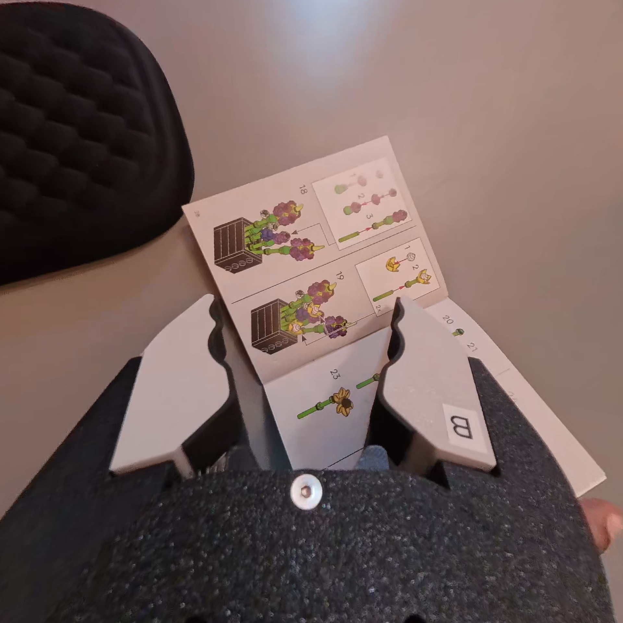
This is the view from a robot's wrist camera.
3D distance between the open white instruction booklet seen at 313,256 and the surface at 78,42: 15.0 centimeters
measured depth of the black padded case seen at 77,135: 12.2 centimeters
the open white instruction booklet seen at 313,256 depth value: 14.8 centimeters
depth of the surface at 402,437: 6.7 centimeters
z offset the surface at 78,42 from the surface at 450,343: 3.1 centimeters
closer one (the surface at 391,127, the surface at 201,473): the surface at 201,473
the surface at 312,222 z-depth: 15.0 centimeters
camera-to-surface at 536,397 distance: 13.5 centimeters
